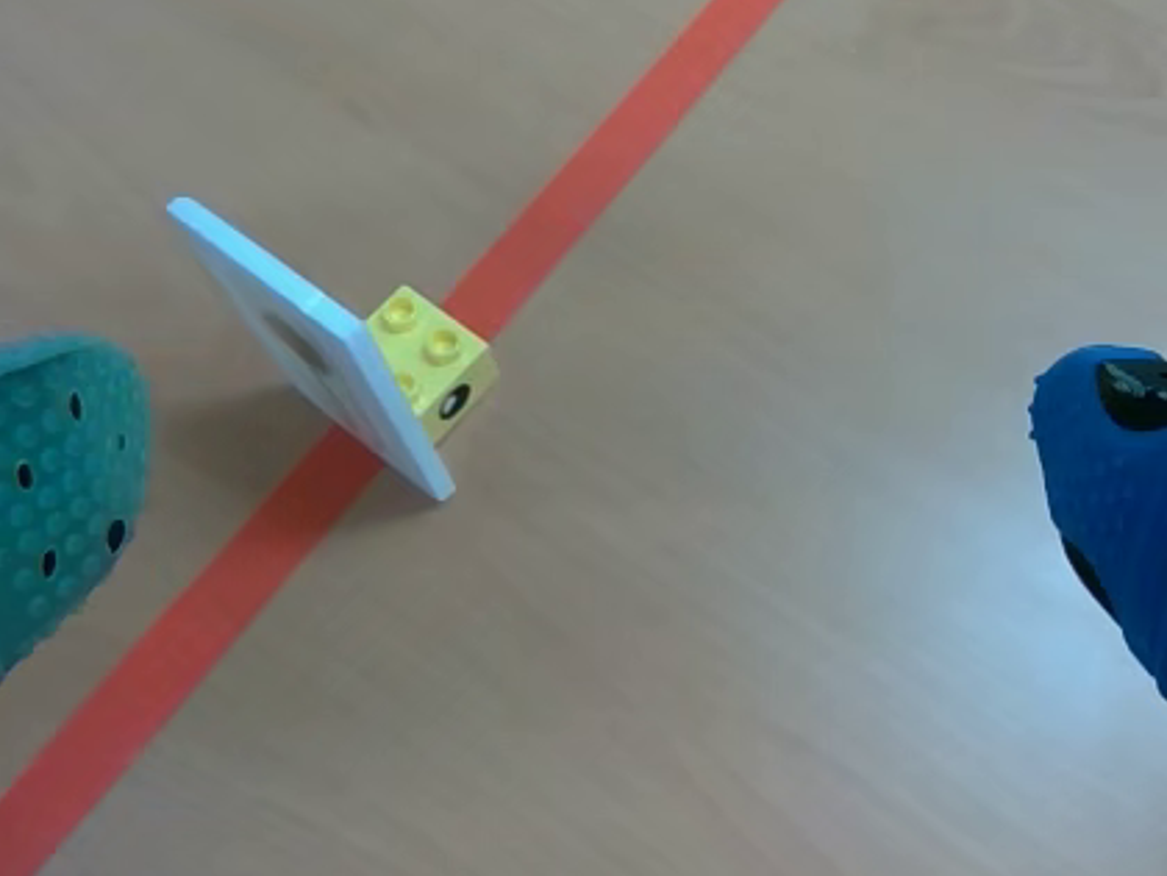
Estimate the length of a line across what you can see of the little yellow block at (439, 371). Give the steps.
Physical span ≈ 3.6 cm
Endpoints: (379, 311), (473, 405)
Span in the image = √((473 − 379)² + (405 − 311)²) = 133 px
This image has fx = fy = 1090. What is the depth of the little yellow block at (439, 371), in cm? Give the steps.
Distance from the camera = focal length × physical span / span in the image = 1090 × 3.6 / 133 = 29.5 cm
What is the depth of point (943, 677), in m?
0.27
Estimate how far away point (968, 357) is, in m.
0.31
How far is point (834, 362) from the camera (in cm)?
30.9
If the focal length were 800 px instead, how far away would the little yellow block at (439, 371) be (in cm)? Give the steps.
Distance from the camera = focal length × physical span / span in the image = 800 × 3.6 / 133 = 21.7 cm
